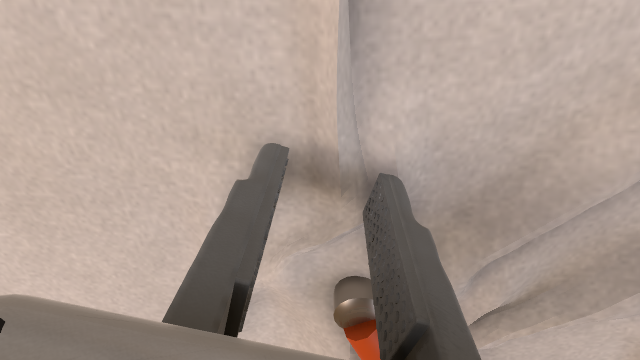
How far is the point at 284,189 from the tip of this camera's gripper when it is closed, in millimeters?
23

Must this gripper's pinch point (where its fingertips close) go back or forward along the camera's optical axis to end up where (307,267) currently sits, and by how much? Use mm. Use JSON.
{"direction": "forward", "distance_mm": 20}

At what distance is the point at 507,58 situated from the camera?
0.119 meters

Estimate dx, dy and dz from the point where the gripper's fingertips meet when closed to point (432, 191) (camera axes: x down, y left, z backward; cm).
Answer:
(1.1, -4.9, -0.4)

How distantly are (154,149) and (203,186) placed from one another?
0.027 metres

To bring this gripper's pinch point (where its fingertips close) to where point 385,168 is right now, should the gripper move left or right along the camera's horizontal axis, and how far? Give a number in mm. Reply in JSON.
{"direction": "right", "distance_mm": 24}

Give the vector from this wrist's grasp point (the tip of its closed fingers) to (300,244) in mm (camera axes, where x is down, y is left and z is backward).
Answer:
(38, 14, -14)

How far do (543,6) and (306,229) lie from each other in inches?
5.12

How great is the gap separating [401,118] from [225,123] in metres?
0.074

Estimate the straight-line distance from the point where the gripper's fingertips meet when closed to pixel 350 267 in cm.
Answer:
5.4

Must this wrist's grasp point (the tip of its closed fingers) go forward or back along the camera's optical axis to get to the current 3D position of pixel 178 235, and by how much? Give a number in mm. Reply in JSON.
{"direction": "forward", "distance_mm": 25}

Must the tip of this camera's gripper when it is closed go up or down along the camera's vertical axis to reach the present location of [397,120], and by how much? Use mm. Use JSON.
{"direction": "up", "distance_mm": 19}

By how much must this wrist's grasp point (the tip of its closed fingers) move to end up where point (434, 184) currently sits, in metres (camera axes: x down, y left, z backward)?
(0.007, -0.049, -0.002)

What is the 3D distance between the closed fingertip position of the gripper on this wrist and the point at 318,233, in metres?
0.034

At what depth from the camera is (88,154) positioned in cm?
14.8

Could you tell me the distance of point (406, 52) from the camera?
120 millimetres

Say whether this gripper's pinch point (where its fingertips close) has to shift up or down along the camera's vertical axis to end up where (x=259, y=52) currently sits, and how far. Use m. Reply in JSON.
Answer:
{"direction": "up", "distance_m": 0.044}

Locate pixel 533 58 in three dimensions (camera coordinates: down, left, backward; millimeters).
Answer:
(-45, -79, -119)

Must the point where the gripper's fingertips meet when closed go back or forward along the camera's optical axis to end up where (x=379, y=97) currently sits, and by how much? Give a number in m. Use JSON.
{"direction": "back", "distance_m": 0.018}

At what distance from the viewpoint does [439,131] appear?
134mm
